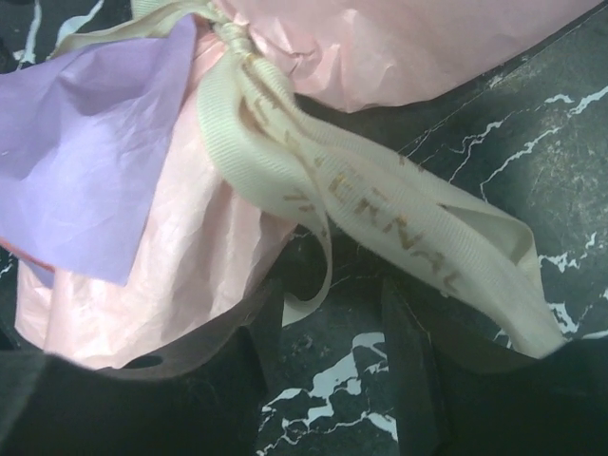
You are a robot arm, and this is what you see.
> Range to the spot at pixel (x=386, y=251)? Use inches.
4.1
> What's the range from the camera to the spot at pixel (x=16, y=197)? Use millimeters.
118
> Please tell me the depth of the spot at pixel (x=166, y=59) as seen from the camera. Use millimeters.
115
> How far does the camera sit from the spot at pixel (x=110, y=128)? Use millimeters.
111
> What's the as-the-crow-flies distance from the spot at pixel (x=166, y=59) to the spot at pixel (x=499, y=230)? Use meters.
0.111
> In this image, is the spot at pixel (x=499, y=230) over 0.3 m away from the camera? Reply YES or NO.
NO.
